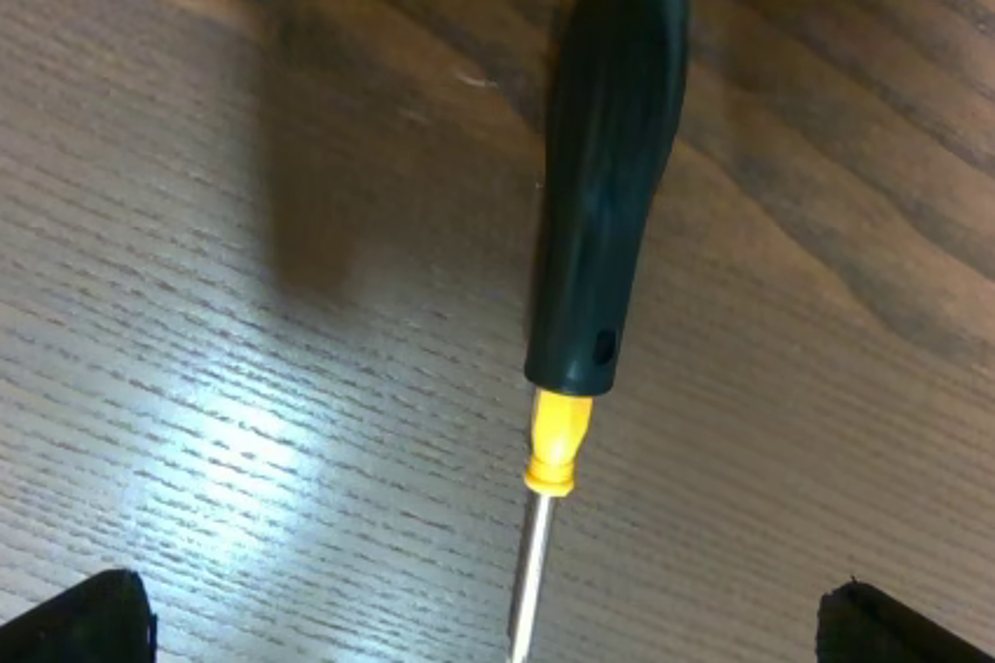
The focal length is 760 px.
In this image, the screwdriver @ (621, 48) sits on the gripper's right.
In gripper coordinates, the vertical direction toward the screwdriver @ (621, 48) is up.
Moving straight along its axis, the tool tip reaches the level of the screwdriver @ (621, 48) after 0.064 m.
